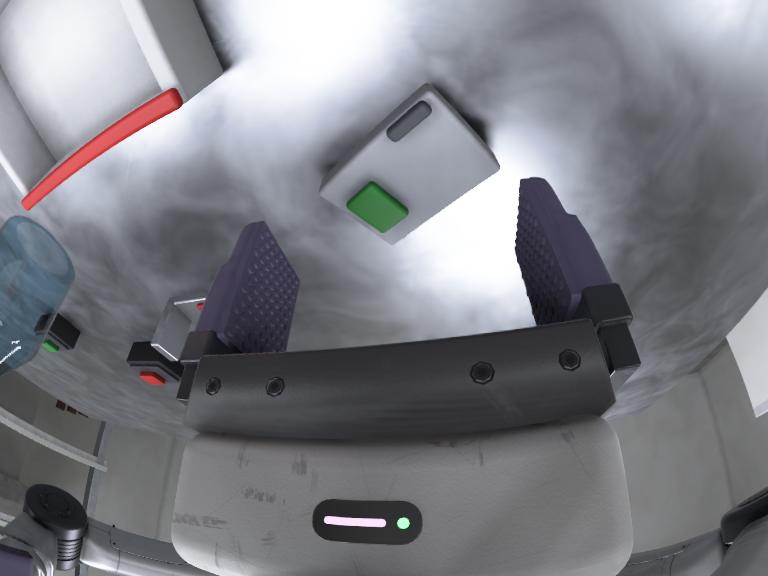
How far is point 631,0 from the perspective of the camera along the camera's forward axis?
0.074 meters

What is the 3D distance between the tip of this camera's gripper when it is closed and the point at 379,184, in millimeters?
28

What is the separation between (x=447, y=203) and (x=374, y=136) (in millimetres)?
46

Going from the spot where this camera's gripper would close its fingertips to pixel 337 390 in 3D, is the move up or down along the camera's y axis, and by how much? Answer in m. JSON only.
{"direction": "down", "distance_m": 0.041}

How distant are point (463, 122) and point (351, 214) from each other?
6.6cm

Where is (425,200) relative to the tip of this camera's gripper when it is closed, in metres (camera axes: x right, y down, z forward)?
(0.014, -0.019, 0.019)

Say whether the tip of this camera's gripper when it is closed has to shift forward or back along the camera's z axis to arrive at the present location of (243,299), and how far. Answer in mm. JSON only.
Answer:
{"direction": "back", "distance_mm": 26}

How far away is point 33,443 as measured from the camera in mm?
1606

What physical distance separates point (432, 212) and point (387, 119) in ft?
0.158

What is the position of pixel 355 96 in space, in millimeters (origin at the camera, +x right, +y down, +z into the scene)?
(-12, -78, 123)

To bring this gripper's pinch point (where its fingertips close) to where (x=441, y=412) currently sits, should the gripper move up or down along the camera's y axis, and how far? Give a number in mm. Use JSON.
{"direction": "down", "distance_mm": 43}

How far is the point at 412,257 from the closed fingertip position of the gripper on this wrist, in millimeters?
69

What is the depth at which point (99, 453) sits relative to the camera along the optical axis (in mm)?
1281

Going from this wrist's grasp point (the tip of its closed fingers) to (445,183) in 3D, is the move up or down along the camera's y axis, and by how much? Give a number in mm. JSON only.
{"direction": "up", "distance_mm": 25}

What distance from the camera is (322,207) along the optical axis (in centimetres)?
16.9

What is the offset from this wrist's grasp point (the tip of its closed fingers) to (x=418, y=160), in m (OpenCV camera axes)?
(0.010, -0.032, 0.003)

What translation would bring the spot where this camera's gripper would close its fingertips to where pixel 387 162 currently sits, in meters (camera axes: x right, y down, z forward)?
(-0.003, -0.031, 0.004)

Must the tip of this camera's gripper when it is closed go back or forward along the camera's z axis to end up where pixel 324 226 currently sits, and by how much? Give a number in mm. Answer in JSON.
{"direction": "forward", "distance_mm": 50}

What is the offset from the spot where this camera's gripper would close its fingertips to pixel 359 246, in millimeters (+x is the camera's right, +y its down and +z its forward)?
(-18, -3, 62)

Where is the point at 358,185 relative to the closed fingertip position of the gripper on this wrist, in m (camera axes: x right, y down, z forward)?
(-0.015, -0.024, 0.013)
